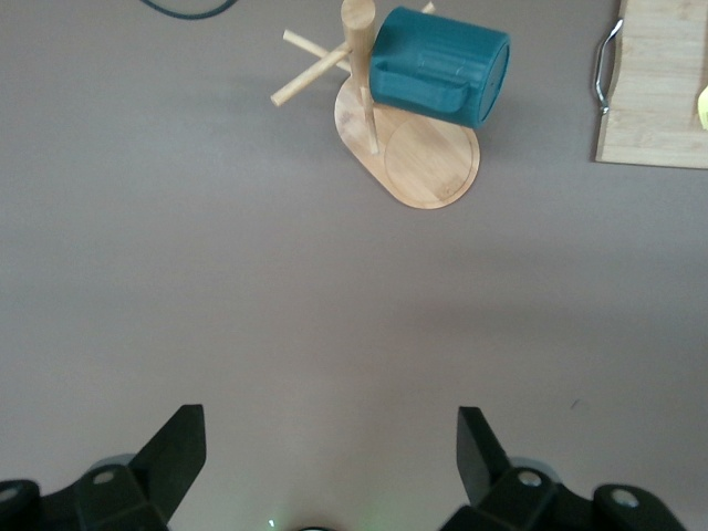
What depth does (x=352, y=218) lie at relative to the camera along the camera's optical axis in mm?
611

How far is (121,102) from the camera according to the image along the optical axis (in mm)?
592

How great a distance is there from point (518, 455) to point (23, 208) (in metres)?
0.833

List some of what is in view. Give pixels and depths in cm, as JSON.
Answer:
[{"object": "rack", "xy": [426, 166], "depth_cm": 58.5}]

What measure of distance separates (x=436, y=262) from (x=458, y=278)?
0.040 m

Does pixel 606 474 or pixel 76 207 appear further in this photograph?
pixel 606 474

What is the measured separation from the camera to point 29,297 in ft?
2.112

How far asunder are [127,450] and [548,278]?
0.709 m

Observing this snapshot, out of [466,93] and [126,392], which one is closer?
[466,93]

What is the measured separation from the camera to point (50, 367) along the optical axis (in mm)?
664

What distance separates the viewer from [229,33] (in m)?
0.573

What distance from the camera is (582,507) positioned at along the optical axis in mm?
101

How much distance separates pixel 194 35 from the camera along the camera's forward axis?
57.5 cm

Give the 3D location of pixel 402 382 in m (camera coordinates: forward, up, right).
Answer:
(0.653, -0.170, 0.068)

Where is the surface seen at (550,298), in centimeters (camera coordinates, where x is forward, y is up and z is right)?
(62.3, -4.1, 28.1)

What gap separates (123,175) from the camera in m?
0.610

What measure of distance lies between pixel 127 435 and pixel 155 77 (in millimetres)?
546

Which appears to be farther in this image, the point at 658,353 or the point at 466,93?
the point at 658,353
